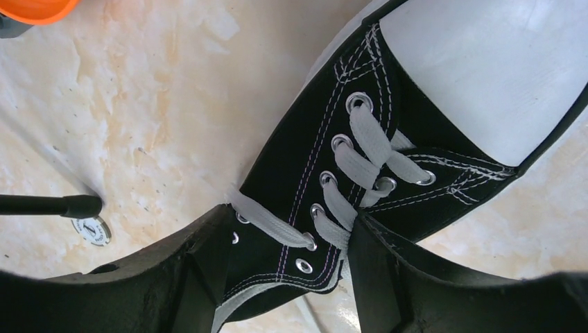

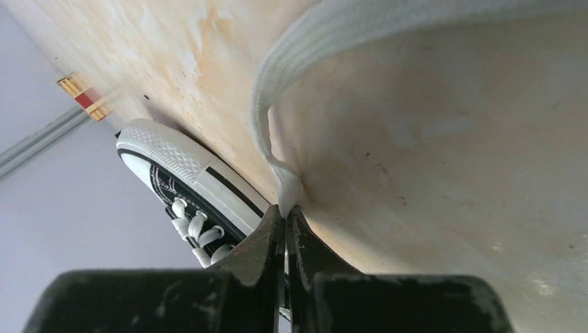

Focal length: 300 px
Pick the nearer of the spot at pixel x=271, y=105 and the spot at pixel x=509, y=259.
The spot at pixel x=509, y=259.
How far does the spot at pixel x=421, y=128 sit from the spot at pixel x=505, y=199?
2.0cm.
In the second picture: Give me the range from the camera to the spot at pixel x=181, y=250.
68.8cm.
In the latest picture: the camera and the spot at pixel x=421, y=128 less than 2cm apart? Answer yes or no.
No.
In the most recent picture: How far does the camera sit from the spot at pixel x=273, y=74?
7.5cm.
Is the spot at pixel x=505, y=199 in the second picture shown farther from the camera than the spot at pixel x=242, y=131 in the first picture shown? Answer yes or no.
No.
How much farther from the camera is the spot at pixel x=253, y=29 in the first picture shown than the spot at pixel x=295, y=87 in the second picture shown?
6.7cm.
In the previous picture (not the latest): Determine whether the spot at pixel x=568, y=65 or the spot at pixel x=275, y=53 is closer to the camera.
The spot at pixel x=568, y=65.
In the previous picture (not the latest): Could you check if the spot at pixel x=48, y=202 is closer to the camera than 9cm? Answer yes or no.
No.
